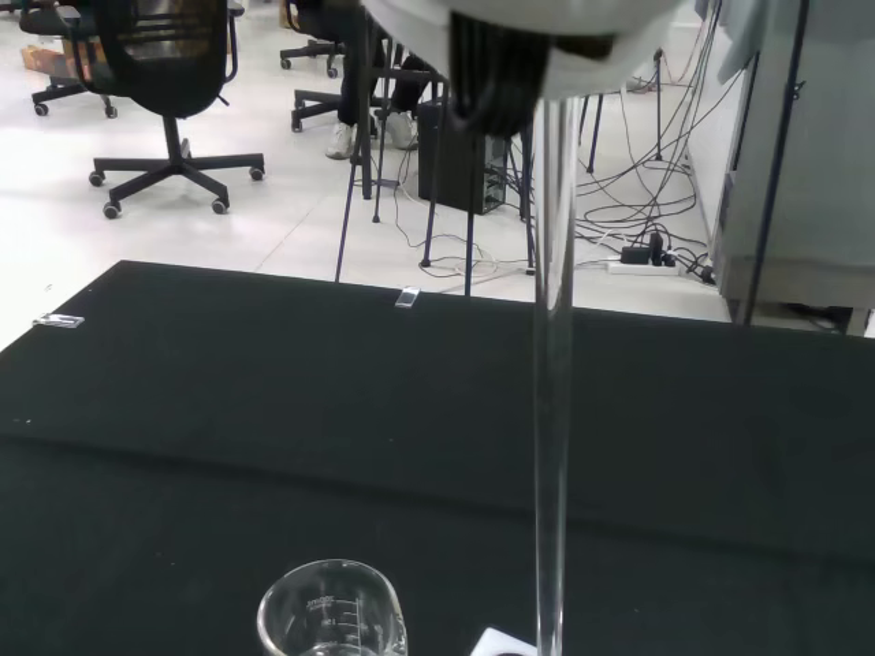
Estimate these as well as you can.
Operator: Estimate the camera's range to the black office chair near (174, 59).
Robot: The depth is 2730 mm.
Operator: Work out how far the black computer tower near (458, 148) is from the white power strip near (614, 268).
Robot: approx 704 mm
